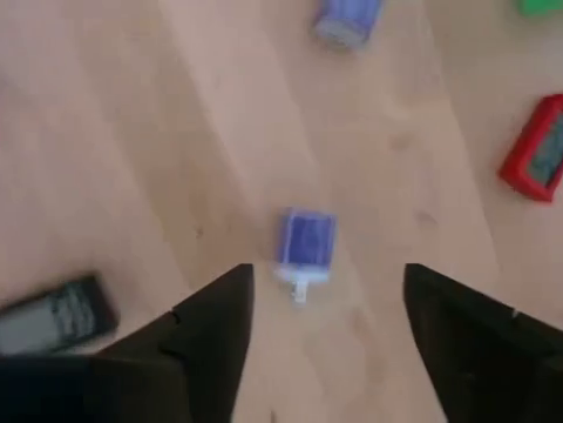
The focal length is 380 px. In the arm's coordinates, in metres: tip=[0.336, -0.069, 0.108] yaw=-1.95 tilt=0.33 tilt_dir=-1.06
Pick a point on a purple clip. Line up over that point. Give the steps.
Purple clip: pixel (305, 244)
Spot straight below the gripper: (269, 226)
Offset right in the image ≈ 0.021 m
Offset up in the image ≈ -0.011 m
Image right, in the arm's axes = (cos(yaw), sin(yaw)) = (cos(-1.95), sin(-1.95)) = (-0.370, -0.929)
Image up, in the arm's axes = (-sin(yaw), cos(yaw)) = (0.929, -0.370)
Move = offset right × image right + offset up × image up = 0.021 × (-0.370, -0.929) + (-0.011) × (0.929, -0.370) = (-0.018, -0.015) m
Goal = tip + move = (0.336, -0.069) + (-0.018, -0.015) = (0.318, -0.084) m
Distance to move = √((-0.018)² + (-0.015)²) = 0.023 m
Lined up to begin with (within 0.02 m)? 0.023 ≥ 0.02, so no
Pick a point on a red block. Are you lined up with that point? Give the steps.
Red block: pixel (549, 148)
Spot straight below the gripper: (269, 226)
Offset right in the image ≈ 0.187 m
Offset up in the image ≈ 0.047 m
Image right, in the arm's axes = (cos(yaw), sin(yaw)) = (cos(-1.95), sin(-1.95)) = (-0.370, -0.929)
Image up, in the arm's axes = (-sin(yaw), cos(yaw)) = (0.929, -0.370)
Move = offset right × image right + offset up × image up = 0.187 × (-0.370, -0.929) + 0.047 × (0.929, -0.370) = (-0.026, -0.191) m
Goal = tip + move = (0.336, -0.069) + (-0.026, -0.191) = (0.310, -0.260) m
Distance to move = √((-0.026)² + (-0.191)²) = 0.193 m
Lined up (within 0.02 m)? 0.193 ≥ 0.02, so no
